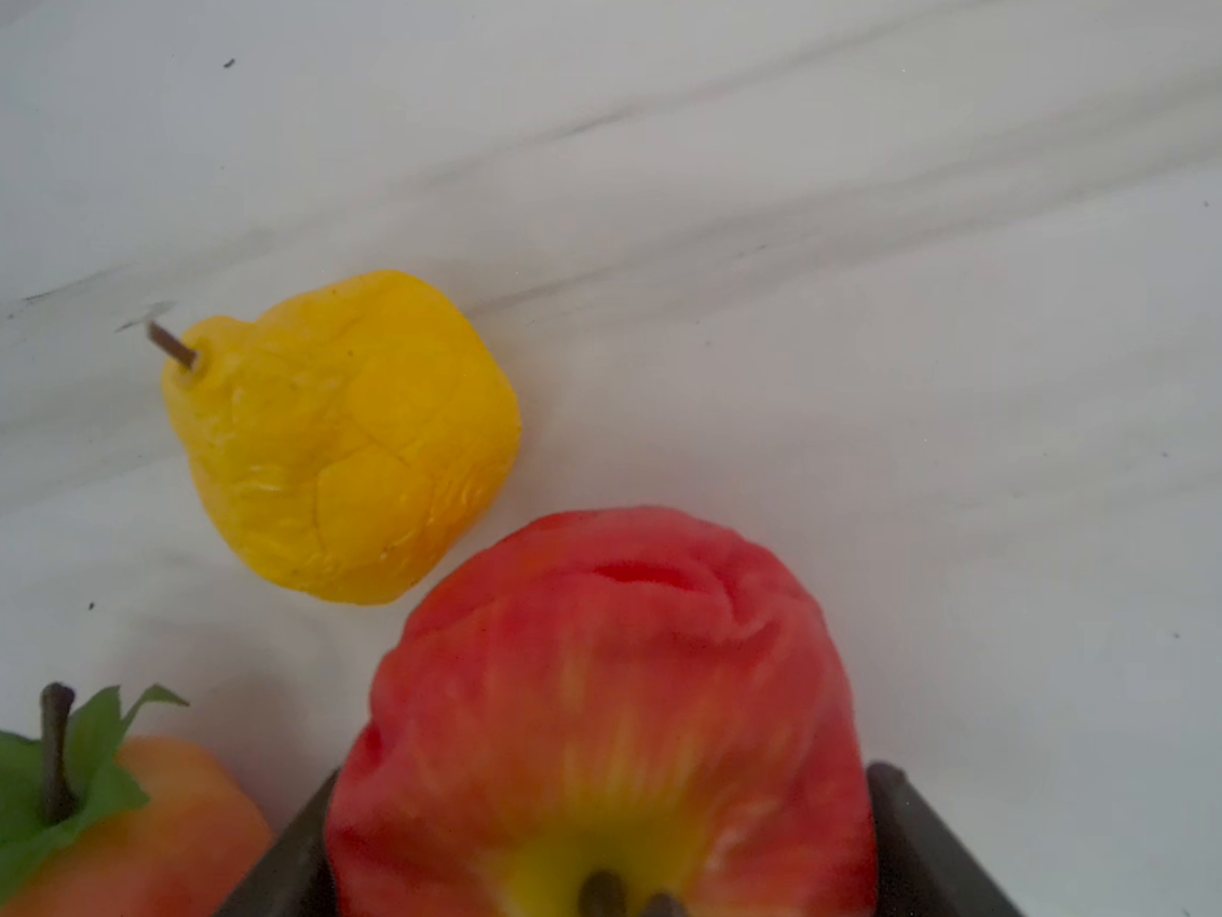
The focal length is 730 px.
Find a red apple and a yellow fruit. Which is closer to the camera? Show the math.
Red apple: pixel (602, 820), depth ~ 6.8 cm
Yellow fruit: pixel (343, 409), depth ~ 11.1 cm
Compare the depths: 6.8 < 11.1
Closer to the camera: red apple
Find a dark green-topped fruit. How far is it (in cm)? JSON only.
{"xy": [92, 841], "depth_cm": 11.7}
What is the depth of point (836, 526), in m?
0.136
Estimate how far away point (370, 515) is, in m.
0.115
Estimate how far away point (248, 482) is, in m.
0.107
